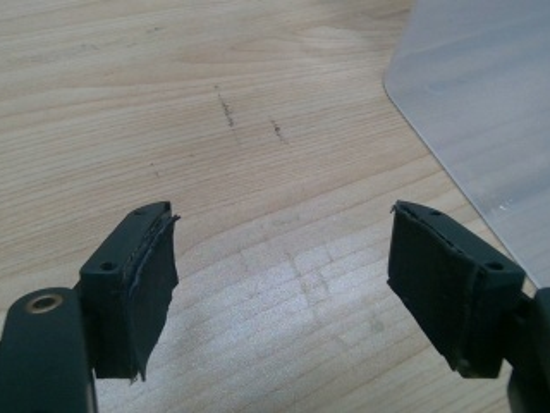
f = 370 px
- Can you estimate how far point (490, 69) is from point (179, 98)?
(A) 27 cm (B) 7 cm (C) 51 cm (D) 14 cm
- D
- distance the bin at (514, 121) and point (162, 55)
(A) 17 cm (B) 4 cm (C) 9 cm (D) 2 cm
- A
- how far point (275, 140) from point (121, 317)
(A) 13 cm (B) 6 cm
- A
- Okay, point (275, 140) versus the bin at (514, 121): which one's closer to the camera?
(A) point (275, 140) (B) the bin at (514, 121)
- B
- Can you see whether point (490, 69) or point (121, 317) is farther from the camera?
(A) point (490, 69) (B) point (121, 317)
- A
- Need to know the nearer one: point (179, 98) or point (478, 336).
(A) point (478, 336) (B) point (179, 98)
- A
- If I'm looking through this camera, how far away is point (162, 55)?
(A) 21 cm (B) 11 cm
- A
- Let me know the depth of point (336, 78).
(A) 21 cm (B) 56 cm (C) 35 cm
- A
